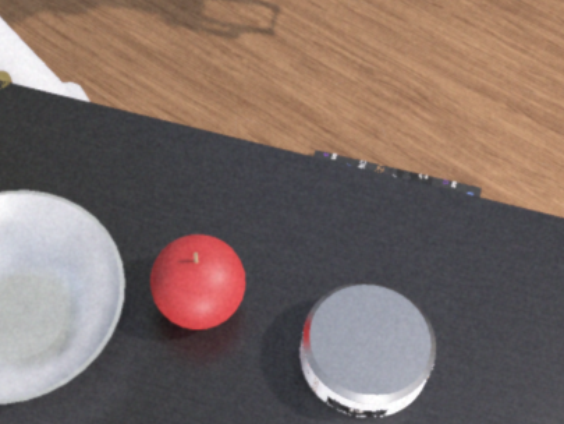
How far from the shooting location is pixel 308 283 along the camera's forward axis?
2.130 ft

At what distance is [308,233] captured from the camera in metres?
0.670

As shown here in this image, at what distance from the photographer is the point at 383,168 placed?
1.377 meters

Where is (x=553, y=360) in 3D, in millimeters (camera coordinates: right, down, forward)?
(180, 100, 630)

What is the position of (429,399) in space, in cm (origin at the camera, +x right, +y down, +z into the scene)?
(9.7, 12.4, 61.1)

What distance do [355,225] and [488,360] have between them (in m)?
0.132

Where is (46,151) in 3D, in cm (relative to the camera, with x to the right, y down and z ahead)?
(-18.4, -4.8, 69.6)

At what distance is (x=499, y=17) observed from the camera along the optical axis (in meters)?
1.557

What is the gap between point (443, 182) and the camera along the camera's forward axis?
136.9 centimetres

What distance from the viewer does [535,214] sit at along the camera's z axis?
0.688m

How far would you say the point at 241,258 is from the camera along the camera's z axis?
0.657m

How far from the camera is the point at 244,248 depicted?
661mm

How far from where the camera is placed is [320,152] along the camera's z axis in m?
1.386
